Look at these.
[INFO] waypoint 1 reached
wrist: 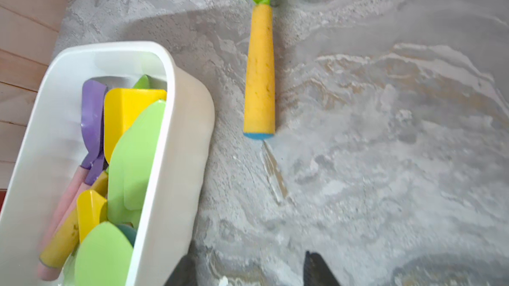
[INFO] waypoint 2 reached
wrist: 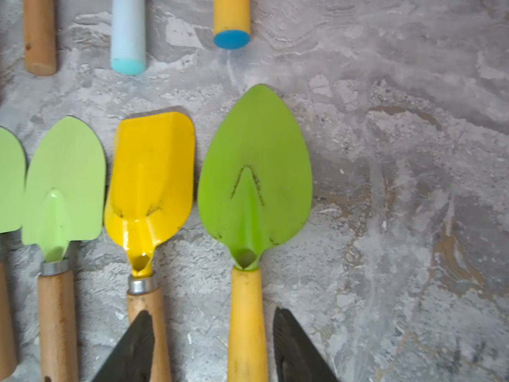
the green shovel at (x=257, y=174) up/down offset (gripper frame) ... up by 13 mm
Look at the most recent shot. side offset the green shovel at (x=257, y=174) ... right by 23 mm
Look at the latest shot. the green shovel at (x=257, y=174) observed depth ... 164 mm
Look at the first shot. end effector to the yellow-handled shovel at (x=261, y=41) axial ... 161 mm
